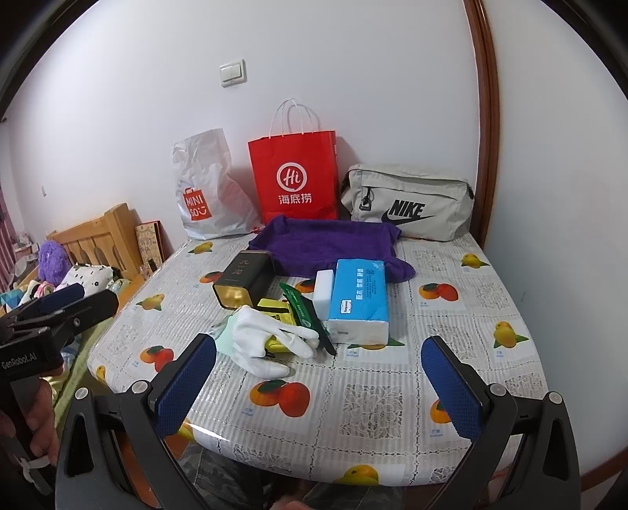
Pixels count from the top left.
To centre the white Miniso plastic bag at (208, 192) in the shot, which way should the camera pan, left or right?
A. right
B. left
B
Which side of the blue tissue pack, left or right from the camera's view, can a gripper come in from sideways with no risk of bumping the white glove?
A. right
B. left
A
